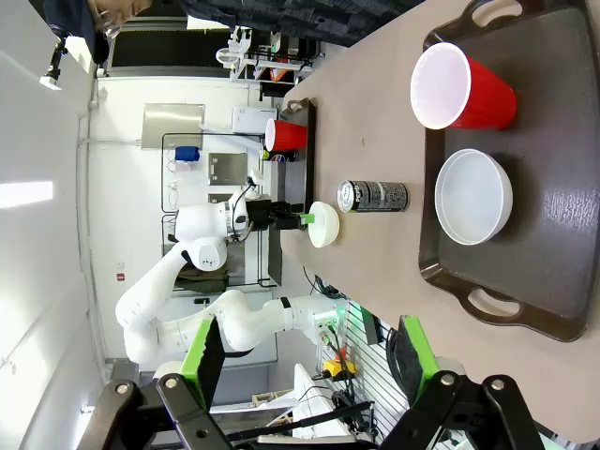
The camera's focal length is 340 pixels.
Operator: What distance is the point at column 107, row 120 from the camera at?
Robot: Looks like 3899 millimetres.
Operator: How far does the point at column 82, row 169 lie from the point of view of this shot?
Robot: Somewhere near 3643 millimetres.
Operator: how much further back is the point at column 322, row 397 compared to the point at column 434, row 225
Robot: The point at column 322, row 397 is 660 millimetres farther back.
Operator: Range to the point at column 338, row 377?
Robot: Maybe 1035 millimetres.
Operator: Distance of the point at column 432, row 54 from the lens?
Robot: Maybe 334 millimetres.
